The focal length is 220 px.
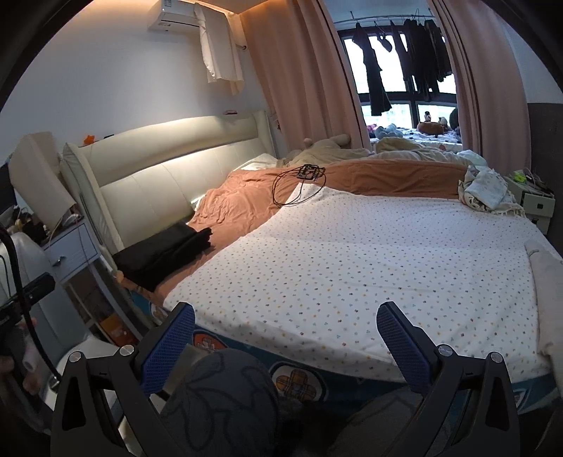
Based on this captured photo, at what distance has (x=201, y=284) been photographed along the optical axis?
0.552 m

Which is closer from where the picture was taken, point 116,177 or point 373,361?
point 373,361

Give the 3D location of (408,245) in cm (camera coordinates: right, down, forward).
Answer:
(31.5, 0.7, 48.9)

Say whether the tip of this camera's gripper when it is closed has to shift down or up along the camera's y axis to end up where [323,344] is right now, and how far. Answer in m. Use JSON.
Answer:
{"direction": "down", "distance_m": 0.135}

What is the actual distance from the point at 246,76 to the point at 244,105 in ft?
1.101

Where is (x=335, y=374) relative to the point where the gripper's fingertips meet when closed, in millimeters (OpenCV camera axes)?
(88, 196, 193)

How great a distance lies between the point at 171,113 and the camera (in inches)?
53.55

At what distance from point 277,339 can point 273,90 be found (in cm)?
206.9

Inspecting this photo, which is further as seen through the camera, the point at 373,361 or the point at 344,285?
the point at 344,285

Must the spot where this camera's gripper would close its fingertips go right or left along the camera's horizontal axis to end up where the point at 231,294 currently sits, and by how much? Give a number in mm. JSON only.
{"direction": "left", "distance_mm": 128}

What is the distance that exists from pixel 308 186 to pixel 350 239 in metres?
0.595

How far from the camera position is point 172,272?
2.155 ft

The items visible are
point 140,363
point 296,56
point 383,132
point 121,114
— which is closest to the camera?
point 140,363

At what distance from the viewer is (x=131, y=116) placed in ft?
3.527

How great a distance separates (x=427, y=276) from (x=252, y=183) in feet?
3.639

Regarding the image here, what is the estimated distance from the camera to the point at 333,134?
1.665 m

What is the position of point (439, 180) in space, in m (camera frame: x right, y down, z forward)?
(0.751, -0.301, 0.828)

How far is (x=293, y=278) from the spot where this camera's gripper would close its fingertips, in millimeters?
373

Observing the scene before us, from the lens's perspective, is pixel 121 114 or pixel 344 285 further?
pixel 121 114

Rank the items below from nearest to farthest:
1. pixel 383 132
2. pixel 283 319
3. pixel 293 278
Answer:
pixel 283 319, pixel 293 278, pixel 383 132

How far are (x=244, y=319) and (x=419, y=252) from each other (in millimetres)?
424

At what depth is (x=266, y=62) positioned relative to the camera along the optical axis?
151.9 centimetres

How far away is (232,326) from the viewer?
424 mm

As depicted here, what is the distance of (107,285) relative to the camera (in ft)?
2.464

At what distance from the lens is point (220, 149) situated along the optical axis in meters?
1.706

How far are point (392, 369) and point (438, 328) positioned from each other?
4.08 inches

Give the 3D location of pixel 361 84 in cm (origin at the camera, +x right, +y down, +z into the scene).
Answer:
(89.8, -185.0, 193.8)
